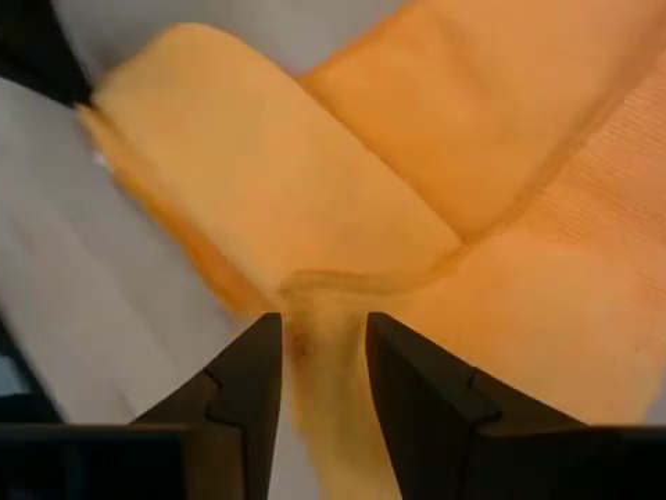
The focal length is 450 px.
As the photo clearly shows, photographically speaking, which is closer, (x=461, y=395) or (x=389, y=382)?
(x=461, y=395)

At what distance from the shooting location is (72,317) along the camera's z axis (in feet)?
0.94

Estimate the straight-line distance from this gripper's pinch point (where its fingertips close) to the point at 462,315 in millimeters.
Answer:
78

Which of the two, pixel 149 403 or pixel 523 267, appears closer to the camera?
pixel 523 267

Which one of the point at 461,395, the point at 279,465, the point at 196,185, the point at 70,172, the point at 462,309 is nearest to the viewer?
the point at 461,395

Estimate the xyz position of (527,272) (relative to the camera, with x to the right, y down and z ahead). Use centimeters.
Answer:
(7.1, 0.9, 17.4)

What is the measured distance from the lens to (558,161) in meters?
0.18

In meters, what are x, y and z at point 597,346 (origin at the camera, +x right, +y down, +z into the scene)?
(0.093, 0.034, 0.168)

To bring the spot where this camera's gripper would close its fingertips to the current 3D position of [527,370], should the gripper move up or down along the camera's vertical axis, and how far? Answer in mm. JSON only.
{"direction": "down", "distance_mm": 24}

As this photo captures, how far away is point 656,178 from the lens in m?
0.17

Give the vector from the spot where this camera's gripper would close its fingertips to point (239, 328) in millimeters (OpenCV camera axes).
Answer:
(-51, 24, 133)

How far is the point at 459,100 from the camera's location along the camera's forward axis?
0.20 meters

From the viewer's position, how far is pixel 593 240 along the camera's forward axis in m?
0.17

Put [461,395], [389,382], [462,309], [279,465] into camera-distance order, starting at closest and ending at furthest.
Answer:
[461,395]
[389,382]
[462,309]
[279,465]

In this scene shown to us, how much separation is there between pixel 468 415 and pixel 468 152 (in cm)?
15.4

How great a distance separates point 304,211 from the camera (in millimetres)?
190

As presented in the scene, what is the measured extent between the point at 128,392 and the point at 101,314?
0.05m

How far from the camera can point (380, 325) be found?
9.8cm

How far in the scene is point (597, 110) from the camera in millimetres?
180

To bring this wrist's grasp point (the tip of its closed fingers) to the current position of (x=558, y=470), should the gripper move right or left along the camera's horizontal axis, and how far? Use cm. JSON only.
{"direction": "right", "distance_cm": 2.3}

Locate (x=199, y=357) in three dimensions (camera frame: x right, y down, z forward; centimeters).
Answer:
(-7.8, 6.2, 25.3)

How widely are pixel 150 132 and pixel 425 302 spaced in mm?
150

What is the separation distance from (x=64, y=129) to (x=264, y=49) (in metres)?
0.15

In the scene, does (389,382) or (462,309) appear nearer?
(389,382)

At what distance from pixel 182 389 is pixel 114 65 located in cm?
26.5

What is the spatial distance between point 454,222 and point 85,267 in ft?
0.76

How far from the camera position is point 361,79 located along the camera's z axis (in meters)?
0.21
